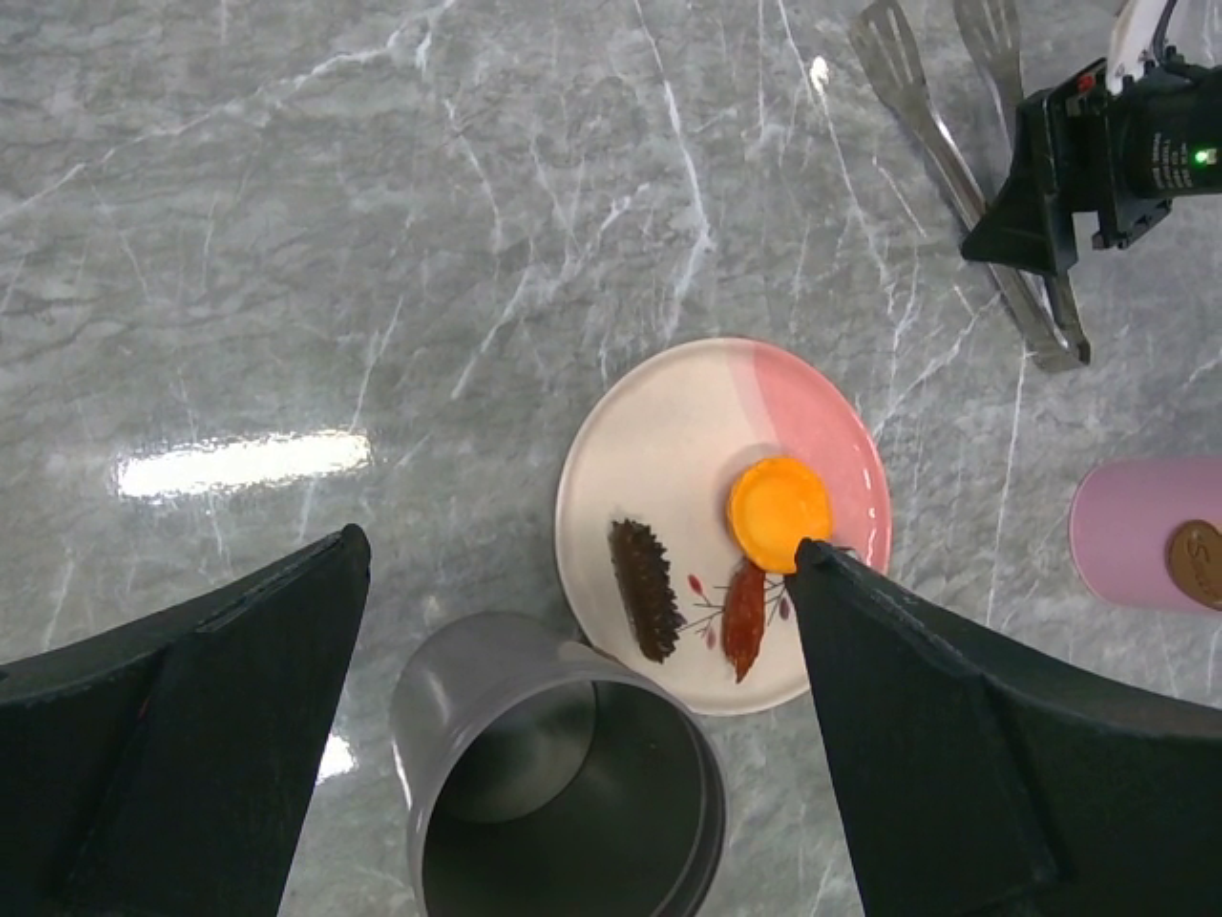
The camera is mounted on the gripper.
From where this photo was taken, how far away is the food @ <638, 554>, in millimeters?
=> 385 millimeters
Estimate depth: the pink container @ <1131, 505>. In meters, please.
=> 0.479 meters
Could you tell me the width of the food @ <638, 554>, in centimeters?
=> 2.6 centimeters
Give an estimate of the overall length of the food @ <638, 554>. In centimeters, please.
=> 7.4 centimeters
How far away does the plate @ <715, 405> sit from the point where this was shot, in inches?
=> 16.7 inches
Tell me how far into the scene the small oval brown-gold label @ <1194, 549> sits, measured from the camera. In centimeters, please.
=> 43.8 centimeters
